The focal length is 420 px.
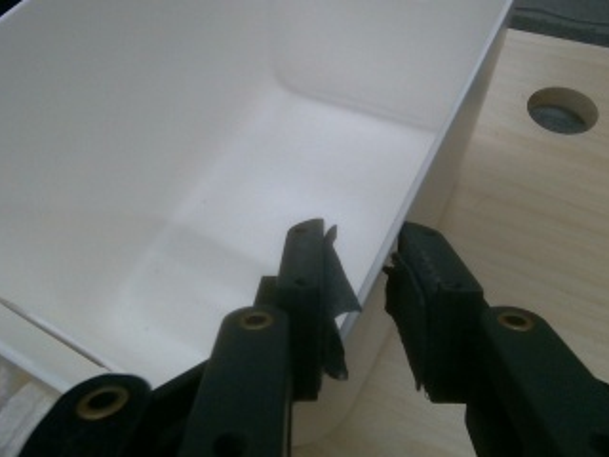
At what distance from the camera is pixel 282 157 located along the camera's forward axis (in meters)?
0.301

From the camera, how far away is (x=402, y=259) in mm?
91

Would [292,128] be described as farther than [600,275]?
Yes

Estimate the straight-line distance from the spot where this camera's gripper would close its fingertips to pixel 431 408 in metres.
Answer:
0.140

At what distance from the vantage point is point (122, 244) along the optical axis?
0.258 meters

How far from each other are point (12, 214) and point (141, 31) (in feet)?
0.385

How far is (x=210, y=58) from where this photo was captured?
0.917 ft

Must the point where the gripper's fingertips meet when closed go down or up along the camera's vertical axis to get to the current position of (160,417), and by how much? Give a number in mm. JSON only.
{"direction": "down", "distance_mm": 21}

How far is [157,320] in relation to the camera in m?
0.250

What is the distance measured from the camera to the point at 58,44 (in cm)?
19.8

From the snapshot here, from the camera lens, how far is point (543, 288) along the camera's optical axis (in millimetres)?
234

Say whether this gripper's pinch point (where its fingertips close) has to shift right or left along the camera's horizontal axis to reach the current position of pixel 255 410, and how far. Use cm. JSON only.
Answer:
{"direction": "left", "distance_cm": 2.0}

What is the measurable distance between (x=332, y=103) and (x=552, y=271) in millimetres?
195

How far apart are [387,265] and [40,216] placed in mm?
192

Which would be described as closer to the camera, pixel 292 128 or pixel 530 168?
pixel 530 168

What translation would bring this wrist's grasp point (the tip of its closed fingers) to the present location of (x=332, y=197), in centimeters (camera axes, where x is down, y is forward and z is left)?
(-2.8, 16.9, -0.5)

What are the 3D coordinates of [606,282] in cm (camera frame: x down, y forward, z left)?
(3.1, 23.0, -17.5)

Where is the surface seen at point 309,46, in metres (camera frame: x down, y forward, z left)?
(-0.132, 0.299, -0.004)

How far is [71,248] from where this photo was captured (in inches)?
8.87

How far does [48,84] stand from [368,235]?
18.8 cm

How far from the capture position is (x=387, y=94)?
29.7 centimetres

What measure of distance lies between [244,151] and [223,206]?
1.91 inches

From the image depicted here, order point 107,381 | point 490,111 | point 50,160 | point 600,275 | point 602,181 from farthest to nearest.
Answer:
1. point 490,111
2. point 602,181
3. point 600,275
4. point 50,160
5. point 107,381

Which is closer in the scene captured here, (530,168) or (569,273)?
(569,273)

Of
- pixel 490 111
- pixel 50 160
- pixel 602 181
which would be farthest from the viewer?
pixel 490 111

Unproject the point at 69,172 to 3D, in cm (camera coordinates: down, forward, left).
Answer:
(-2.9, 22.0, 12.2)

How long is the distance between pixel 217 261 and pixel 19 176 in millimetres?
113
